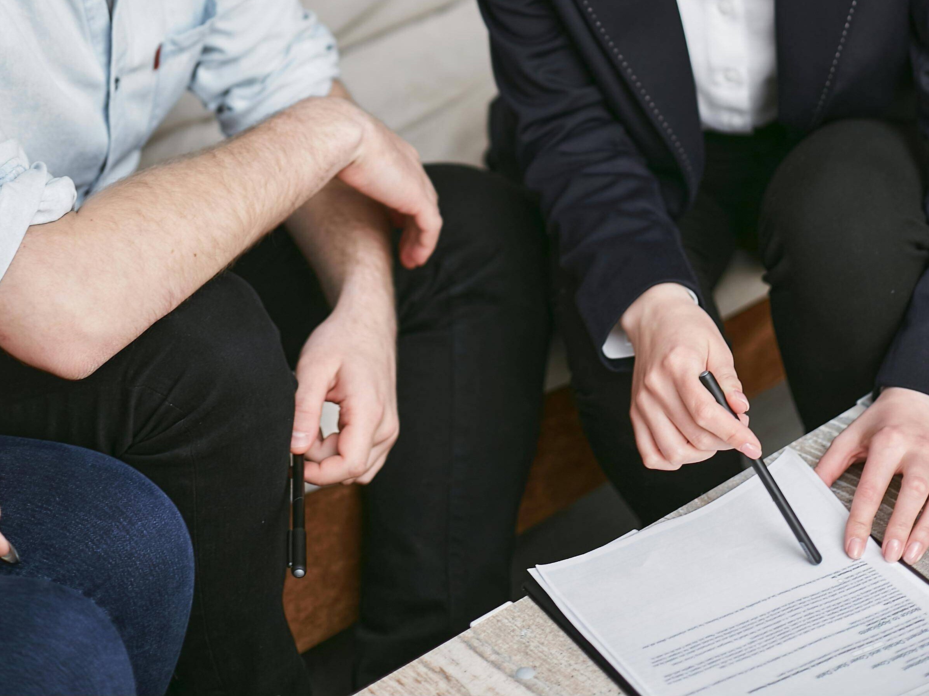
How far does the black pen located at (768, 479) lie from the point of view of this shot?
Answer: Around 935 mm.
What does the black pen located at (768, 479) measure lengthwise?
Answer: I'd put the black pen located at (768, 479) at 130 mm.
